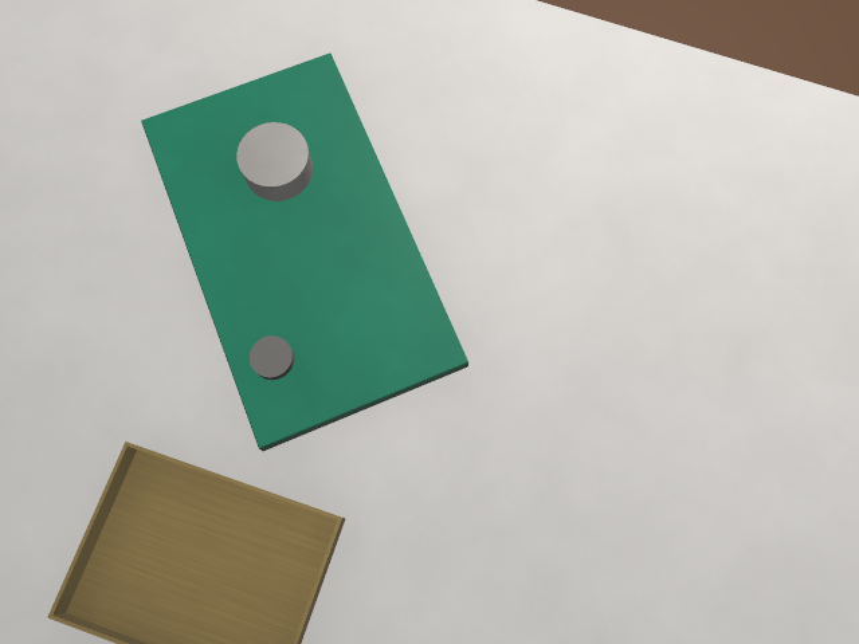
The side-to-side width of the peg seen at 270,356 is 22 mm.
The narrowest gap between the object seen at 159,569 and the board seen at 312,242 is 18 mm.
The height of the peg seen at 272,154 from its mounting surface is 18 mm.
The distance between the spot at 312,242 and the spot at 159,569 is 182 mm.
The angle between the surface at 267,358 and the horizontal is 0°.
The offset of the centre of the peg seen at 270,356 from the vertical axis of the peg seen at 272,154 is 108 mm.
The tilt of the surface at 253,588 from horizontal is 0°.
